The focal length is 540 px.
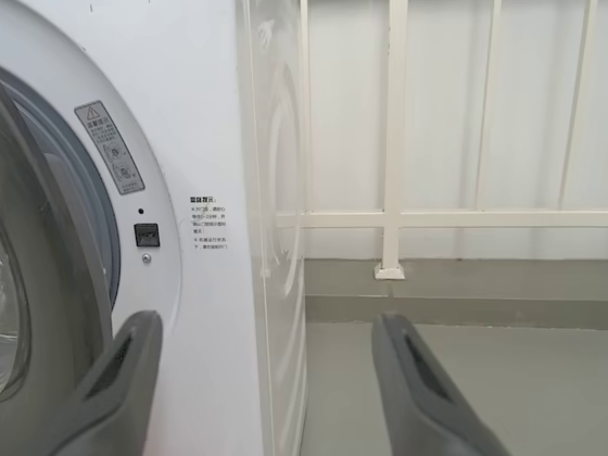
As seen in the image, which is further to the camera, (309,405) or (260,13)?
(309,405)

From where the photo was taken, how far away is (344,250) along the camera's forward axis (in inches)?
57.10

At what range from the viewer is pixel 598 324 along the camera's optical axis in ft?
4.257

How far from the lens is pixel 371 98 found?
1.326 metres

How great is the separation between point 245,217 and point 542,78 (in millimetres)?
1111

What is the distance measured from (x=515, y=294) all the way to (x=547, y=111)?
1.462 ft

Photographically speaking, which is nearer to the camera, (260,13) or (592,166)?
(260,13)

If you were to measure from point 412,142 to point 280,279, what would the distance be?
0.860m

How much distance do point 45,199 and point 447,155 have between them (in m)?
1.186

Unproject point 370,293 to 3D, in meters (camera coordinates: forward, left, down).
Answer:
(1.303, -0.154, 0.161)

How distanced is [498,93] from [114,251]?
1113mm

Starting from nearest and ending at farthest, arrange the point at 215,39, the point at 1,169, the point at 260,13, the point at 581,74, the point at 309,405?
1. the point at 1,169
2. the point at 215,39
3. the point at 260,13
4. the point at 309,405
5. the point at 581,74

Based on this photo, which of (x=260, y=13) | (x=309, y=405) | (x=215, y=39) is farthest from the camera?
(x=309, y=405)

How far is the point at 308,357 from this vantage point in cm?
110.7

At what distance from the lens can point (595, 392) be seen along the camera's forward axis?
40.23 inches

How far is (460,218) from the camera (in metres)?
1.337

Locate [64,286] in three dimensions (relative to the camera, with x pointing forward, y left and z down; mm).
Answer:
(335, 159, 39)

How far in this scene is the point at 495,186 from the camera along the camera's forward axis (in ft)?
4.584

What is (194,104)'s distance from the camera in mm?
415

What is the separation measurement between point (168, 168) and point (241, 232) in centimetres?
8.1

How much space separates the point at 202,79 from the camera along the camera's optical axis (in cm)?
40.9

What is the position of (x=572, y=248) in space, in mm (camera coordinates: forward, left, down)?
(1487, -706, 56)

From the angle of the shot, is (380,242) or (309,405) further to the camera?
(380,242)
